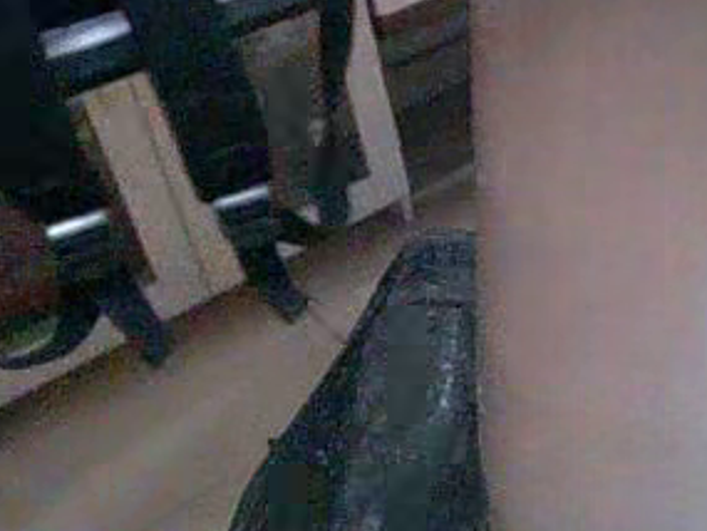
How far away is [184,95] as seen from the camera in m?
0.500

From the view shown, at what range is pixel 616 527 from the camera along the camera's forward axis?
2.38 inches

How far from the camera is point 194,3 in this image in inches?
19.08

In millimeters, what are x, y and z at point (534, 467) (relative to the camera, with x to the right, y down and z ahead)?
(11, 12, 62)

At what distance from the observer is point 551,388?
0.193ft

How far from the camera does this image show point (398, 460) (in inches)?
2.43

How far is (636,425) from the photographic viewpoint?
57 millimetres

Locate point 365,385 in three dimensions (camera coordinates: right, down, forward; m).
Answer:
(0.001, 0.008, 0.067)

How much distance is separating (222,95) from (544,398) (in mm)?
461

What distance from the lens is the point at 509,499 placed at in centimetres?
6.5

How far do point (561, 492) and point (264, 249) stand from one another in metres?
0.500

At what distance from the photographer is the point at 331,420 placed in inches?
2.62

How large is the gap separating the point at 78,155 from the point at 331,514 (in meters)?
0.452

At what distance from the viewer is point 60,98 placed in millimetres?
476

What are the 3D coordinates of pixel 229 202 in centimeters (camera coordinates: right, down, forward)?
(-6.1, -3.2, 52.9)
